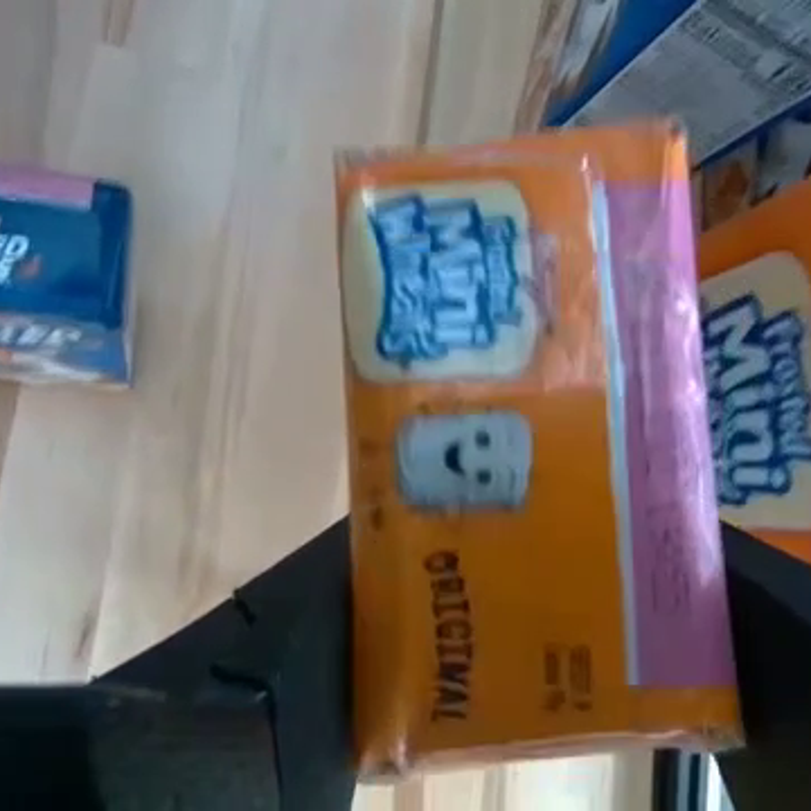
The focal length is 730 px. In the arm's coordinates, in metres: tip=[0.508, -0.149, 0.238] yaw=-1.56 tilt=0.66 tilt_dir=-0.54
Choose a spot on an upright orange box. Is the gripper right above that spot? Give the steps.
Upright orange box: pixel (521, 429)
Spot straight below the gripper: (285, 540)
Error right in the picture ≈ -0.017 m (measured parallel to the ground, though from here the point appears right of the landing spot)
Error up in the picture ≈ 0.010 m
Picture right, in the arm's axes = (cos(yaw), sin(yaw)) = (cos(-1.56), sin(-1.56)) = (0.011, -1.000)
Picture up, in the arm's axes = (-sin(yaw), cos(yaw)) = (1.000, 0.011)
Move = error right * picture right + error up * picture up = -0.017 * (0.011, -1.000) + 0.010 * (1.000, 0.011) = (0.010, 0.017) m
Target = tip + move = (0.508, -0.149) + (0.010, 0.017) = (0.518, -0.132) m
Distance to move = sqrt(0.010^2 + 0.017^2) = 0.01972 m
Lined up (within 0.02 m)? 0.01972 < 0.02, so yes
